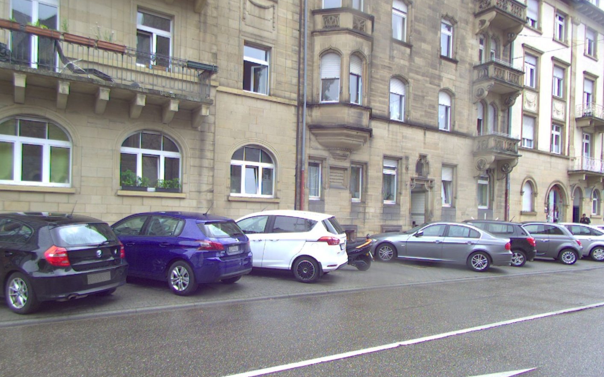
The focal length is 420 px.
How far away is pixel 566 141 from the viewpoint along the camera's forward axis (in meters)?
30.3

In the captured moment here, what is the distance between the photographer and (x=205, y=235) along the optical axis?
7630mm

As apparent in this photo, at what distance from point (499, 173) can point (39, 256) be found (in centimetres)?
2429

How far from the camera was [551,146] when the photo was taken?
1179 inches

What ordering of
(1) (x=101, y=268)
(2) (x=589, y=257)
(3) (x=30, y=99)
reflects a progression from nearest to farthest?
(1) (x=101, y=268) → (3) (x=30, y=99) → (2) (x=589, y=257)

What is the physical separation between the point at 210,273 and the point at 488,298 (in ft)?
17.6

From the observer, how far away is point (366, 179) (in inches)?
753

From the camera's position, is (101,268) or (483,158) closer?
(101,268)

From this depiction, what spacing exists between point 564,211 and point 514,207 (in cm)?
624

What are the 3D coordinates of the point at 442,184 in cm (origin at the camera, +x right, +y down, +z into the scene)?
(769, -20, 2392)

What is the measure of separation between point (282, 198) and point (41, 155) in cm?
831

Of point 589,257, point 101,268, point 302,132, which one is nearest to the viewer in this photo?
point 101,268

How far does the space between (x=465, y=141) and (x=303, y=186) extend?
11.1 m

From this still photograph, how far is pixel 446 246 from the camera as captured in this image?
13.4 meters

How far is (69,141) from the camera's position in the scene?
38.4 feet

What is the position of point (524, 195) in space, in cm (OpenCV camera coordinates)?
(1384, 49, 2750)

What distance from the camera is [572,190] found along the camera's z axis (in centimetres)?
3166

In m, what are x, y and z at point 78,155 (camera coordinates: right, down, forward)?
(-6.43, -0.93, 11.76)

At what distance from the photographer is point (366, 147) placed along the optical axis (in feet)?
62.8

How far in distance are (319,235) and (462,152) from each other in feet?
53.3

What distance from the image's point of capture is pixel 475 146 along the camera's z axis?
23566mm

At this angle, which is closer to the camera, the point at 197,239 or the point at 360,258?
the point at 197,239

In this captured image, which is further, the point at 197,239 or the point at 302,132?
the point at 302,132
